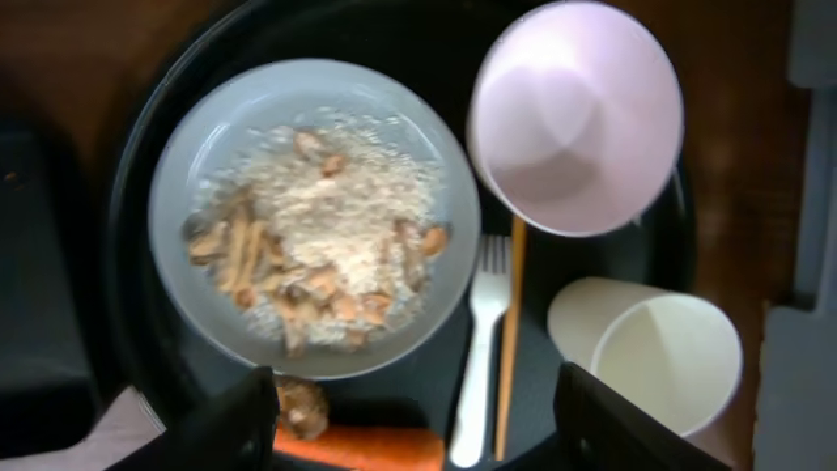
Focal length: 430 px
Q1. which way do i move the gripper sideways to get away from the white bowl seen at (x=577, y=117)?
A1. left

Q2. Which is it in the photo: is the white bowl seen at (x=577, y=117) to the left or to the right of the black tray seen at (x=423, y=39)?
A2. right

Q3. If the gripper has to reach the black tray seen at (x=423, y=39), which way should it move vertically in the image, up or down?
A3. up

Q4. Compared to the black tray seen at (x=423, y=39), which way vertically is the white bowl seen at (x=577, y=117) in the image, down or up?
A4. down

